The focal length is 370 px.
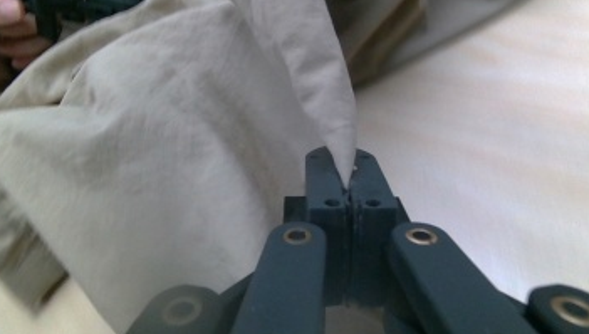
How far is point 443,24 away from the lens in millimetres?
194

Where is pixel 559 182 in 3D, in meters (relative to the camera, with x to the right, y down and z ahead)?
(0.098, 0.006, 0.131)

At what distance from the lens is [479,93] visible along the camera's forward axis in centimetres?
16.6

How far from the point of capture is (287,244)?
7.0 cm

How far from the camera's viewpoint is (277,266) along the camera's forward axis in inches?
2.53

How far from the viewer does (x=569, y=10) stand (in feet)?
0.570

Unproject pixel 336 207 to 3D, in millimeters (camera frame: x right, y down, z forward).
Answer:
(9, 9, 81)

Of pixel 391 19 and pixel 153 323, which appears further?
pixel 391 19

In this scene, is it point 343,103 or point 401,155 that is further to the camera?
point 401,155

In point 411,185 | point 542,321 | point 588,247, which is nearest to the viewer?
point 542,321

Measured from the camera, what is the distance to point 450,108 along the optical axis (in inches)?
6.57

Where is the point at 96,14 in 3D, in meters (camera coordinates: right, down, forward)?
(-0.156, -0.120, 0.285)

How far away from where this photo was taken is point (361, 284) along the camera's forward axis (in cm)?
8.3

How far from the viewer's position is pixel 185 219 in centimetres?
16.5

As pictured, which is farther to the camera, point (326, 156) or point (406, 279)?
point (326, 156)

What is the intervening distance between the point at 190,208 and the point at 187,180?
0.52 inches

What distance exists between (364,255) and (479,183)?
0.084 metres

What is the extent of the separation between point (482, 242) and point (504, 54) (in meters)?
0.099

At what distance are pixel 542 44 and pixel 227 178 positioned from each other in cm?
16.2

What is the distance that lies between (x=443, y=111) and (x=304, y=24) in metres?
0.080

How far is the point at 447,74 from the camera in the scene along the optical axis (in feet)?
0.588

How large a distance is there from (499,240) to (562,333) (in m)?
0.084

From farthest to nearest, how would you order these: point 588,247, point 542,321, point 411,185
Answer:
point 411,185, point 588,247, point 542,321
